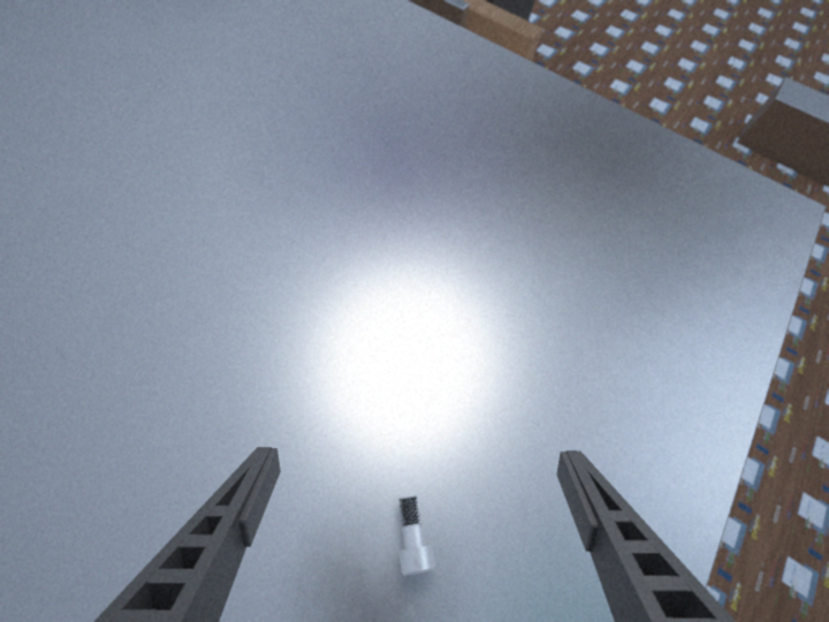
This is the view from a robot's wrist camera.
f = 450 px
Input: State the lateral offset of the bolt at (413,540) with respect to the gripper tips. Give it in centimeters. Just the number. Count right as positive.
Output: -0.3
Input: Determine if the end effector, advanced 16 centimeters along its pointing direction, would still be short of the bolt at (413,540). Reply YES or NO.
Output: NO
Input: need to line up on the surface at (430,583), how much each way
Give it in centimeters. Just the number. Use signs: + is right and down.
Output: (0.9, 21.1)
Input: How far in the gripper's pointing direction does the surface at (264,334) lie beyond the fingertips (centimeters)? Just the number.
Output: 25.1
